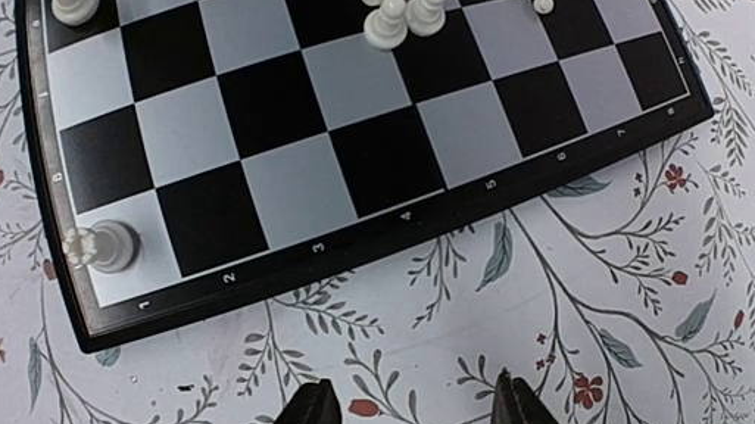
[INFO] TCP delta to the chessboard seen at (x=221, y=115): Left: 64 millimetres, up: 26 millimetres, forward: 91 millimetres.
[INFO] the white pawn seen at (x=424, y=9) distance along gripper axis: 115 millimetres.
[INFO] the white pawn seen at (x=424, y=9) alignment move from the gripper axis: Right: 6 millimetres, up: 57 millimetres.
